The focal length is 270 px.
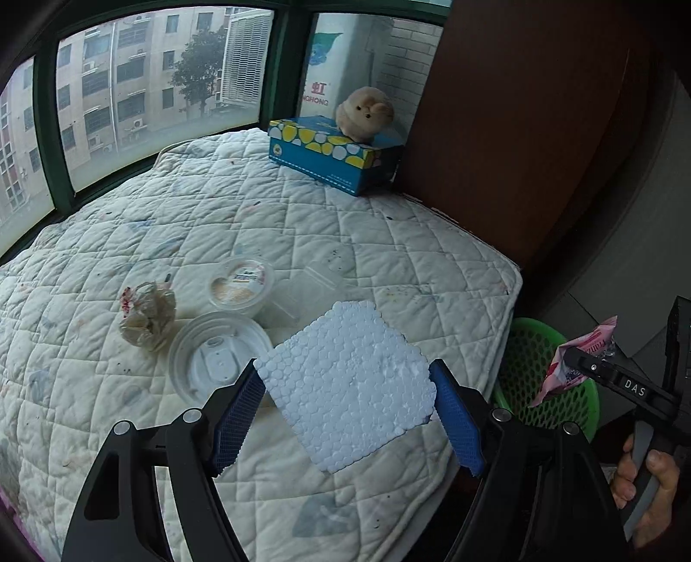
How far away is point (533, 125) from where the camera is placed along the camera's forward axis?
0.27m

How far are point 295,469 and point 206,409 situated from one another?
13.6 cm

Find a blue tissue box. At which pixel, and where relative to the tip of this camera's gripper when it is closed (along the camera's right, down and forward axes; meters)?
[336, 156], offset (-0.014, -0.259, 0.263)

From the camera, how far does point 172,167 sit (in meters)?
0.42

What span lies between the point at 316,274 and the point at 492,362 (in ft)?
0.76

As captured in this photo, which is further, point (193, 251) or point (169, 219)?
point (169, 219)

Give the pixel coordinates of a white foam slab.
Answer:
(345, 384)

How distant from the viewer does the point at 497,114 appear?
0.29 m

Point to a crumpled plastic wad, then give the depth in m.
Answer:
[149,316], 0.187 m

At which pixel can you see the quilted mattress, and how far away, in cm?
(302, 215), 37.2 cm

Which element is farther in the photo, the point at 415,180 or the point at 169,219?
the point at 415,180

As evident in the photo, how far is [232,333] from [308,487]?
0.15 meters

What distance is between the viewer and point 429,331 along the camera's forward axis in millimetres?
277

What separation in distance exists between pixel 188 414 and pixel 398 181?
1.643 ft

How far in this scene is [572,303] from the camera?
54.2 cm

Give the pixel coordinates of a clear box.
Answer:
[310, 285]

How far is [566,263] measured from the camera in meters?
0.57

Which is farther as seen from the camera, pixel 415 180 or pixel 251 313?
pixel 415 180

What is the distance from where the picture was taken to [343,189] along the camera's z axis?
435mm

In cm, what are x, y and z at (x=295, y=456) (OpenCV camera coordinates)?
(-3.8, 12.5, 17.5)

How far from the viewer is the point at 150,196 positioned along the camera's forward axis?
1.167 ft

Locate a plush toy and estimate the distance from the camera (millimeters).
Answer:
(365, 112), 331 millimeters

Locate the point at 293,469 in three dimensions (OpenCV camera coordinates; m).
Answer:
(-0.039, 0.134, 0.168)
